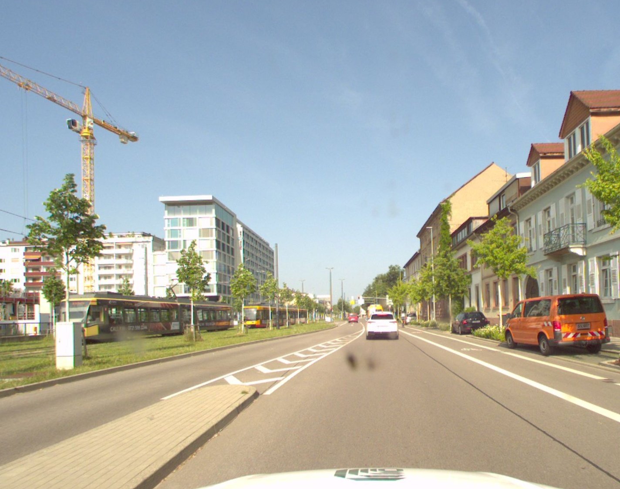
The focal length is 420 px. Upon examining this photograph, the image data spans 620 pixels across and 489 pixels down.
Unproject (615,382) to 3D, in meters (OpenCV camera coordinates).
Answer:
(6.62, 2.90, 8.07)

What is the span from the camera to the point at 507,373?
9897mm

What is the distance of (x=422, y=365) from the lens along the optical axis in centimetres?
1190

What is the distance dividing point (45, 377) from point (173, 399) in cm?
418

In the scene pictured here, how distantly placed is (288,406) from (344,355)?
9.16 m

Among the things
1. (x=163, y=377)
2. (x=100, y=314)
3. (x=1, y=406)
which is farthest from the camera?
(x=100, y=314)

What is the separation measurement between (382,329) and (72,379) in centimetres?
1499

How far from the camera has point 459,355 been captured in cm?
1462

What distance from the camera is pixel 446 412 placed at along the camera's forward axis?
6003 millimetres

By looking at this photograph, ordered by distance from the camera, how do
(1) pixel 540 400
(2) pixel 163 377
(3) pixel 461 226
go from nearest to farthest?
(1) pixel 540 400, (2) pixel 163 377, (3) pixel 461 226

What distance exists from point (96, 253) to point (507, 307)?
1063 inches

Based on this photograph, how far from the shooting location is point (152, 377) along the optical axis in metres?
10.9

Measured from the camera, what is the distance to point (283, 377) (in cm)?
1025

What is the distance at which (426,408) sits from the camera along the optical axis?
6.23 meters

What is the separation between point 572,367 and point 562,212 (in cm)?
1344

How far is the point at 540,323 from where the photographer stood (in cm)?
1320

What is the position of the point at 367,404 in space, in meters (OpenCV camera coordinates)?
(0.98, 2.67, 6.77)

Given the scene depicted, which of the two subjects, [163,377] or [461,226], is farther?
[461,226]

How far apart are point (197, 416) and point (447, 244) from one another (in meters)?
48.1

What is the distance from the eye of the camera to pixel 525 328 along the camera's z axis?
46.8ft

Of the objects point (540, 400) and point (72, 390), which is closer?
point (540, 400)

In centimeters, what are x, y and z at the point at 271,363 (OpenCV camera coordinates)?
(-119, 382, 1352)

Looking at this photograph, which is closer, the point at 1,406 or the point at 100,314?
the point at 1,406
